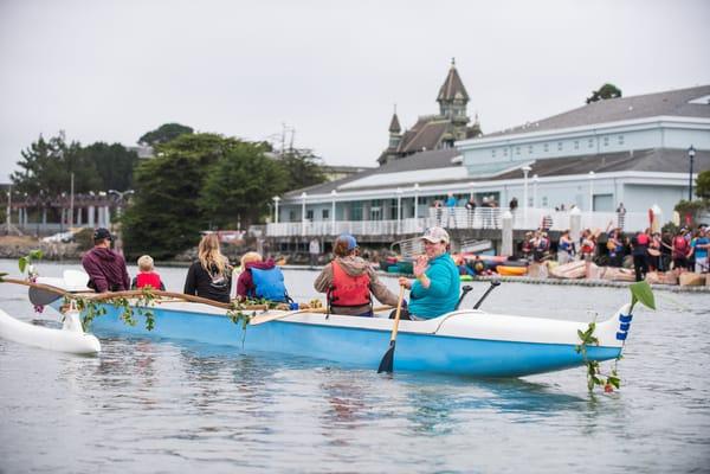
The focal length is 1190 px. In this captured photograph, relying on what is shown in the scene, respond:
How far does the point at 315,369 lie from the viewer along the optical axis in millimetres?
16141

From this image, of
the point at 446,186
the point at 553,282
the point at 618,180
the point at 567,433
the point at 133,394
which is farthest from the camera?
the point at 446,186

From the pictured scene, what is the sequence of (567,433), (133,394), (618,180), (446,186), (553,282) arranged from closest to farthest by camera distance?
1. (567,433)
2. (133,394)
3. (553,282)
4. (618,180)
5. (446,186)

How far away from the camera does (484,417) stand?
12641 millimetres

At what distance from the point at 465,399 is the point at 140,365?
5338 millimetres

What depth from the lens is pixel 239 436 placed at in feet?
37.2

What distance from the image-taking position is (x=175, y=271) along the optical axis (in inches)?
2766

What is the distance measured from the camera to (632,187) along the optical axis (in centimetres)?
6341

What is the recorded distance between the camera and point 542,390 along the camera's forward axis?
1470cm

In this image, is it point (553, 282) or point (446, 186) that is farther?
point (446, 186)

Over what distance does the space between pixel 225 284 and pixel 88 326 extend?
337cm

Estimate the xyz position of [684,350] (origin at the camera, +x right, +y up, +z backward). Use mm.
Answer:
(5503, -1887, -19875)

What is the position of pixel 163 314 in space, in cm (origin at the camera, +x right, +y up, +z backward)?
(-319, -129, -1984)

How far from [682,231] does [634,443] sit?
31812mm

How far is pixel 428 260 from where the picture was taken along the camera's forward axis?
49.3 feet

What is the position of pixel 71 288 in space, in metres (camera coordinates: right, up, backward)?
(-5.06, -0.92, -21.23)

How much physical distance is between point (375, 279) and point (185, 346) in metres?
4.39

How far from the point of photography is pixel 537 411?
13125 mm

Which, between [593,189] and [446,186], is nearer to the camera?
[593,189]

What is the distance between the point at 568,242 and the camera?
49.2 m

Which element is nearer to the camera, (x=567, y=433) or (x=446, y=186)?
(x=567, y=433)

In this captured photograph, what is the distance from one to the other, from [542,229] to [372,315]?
1414 inches

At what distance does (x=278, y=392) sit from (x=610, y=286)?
98.2 ft
